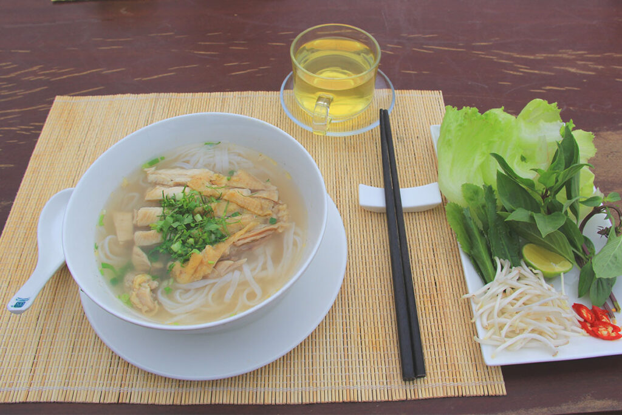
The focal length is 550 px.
narrower than 120 mm, the white ceramic bowl located at (154, 148)? Return a boolean.
false
Check which of the black chopstick located at (400, 262) and the white plate under bowl located at (240, 339) is farther from the camera. Reply in plain English.
When the black chopstick located at (400, 262) and the white plate under bowl located at (240, 339) are compared by camera distance, the farther is the black chopstick.
distance the white plate under bowl located at (240, 339) and the green lettuce located at (502, 141)
Reply in plain English.
The real-world distance between the white plate under bowl located at (240, 339) and the green lettuce located at (502, 141) is approximately 269 mm.
